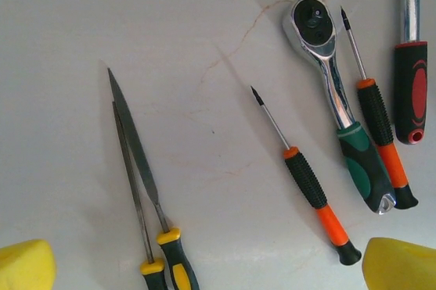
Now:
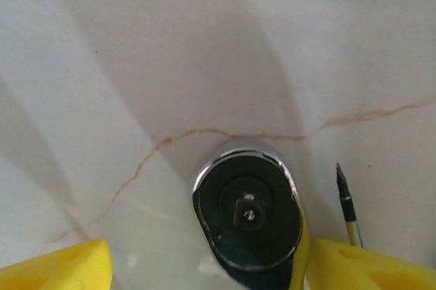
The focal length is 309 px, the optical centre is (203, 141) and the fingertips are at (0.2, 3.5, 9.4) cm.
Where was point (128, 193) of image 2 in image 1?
[250, 35]
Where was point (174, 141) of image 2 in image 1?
[271, 7]
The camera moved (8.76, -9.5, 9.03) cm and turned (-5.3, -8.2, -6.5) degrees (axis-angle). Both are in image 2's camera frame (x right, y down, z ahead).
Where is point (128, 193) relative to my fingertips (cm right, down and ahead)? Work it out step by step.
Same point in image 1: (250, 35)
Lens distortion: small
With the camera's turn undone = (250, 35) rotated by (5.3, 8.2, 6.5) degrees = (314, 6)
Parallax in y = 6 - 193 = -187 px
Pixels from centre = 6 - 141 = -135 px
Depth = (focal length × move down - pixels from centre × move ahead) / parallax = (309 × (-9.5) - (-135) × 9.03) / (-187) = (-2935.5 - (-1219.05)) / (-187) = -1716.45 / (-187) = 9.2 cm
Right of the camera = (x - centre x) × depth / focal length = (128 - 203) × 9.2 / 309 = -2.2 cm
Down from the camera = (y - centre y) × depth / focal length = (193 - 141) × 9.2 / 309 = 1.5 cm
From the fingertips = (right, down, depth) - fingertips = (-2.2, 1.5, 9.2) - (0.2, 3.5, 9.4) = (-2.4, -2.0, -0.2) cm
Between the fingers? no
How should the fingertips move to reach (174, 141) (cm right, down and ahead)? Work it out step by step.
Same point in image 1: (271, 7)
Lens distortion: small
With the camera's turn undone = (271, 7) rotated by (5.3, 8.2, 6.5) degrees = (342, -24)
Parallax in x = 342 - 174 = 168 px
Pixels from centre = 342 - 203 = 139 px
Depth = (focal length × move right - pixels from centre × move ahead) / parallax = (309 × 8.76 - 139 × 9.03) / 168 = (2706.84 - 1255.17) / 168 = 1451.67 / 168 = 8.6 cm
Right of the camera = (x - centre x) × depth / focal length = (174 - 203) × 8.6 / 309 = -0.8 cm
Down from the camera = (y - centre y) × depth / focal length = (141 - 141) × 8.6 / 309 = 0.0 cm
From the fingertips = (right, down, depth) - fingertips = (-0.8, 0.0, 8.6) - (0.2, 3.5, 9.4) = (-1.0, -3.5, -0.8) cm
Between the fingers? no
